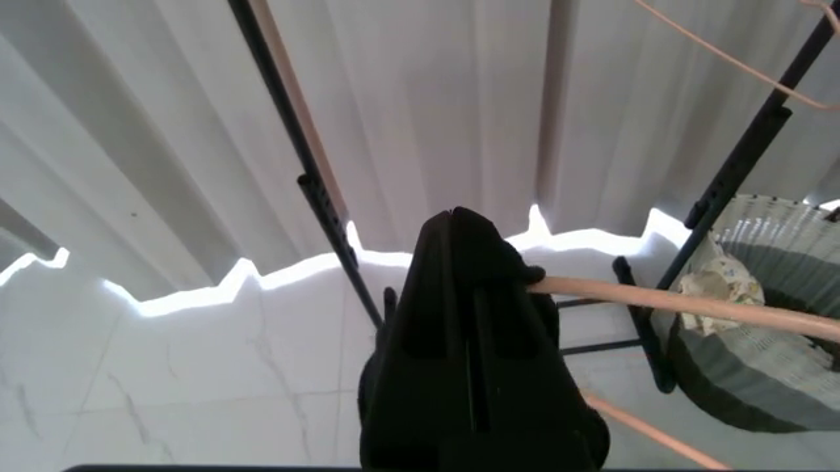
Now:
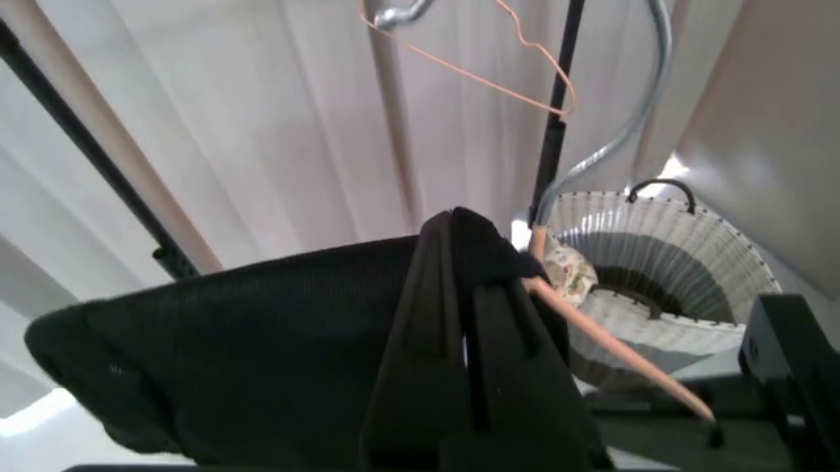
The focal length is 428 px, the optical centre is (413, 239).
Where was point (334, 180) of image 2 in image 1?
[472, 131]
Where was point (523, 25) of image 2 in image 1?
out of view
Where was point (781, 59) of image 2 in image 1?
out of view
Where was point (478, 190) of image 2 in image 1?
[624, 169]
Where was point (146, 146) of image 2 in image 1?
[299, 66]
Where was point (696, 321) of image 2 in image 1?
out of view
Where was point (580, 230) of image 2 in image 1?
[745, 239]
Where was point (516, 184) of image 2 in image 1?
[672, 170]
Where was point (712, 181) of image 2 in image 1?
out of view
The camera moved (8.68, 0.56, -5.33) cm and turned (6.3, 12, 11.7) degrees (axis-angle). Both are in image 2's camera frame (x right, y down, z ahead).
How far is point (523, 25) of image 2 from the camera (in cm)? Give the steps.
In image 1: out of view, so can't triangulate
Depth by eye ≈ 98.9 cm
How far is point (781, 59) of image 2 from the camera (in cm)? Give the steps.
In image 1: out of view, so can't triangulate
Depth by eye ≈ 126.1 cm
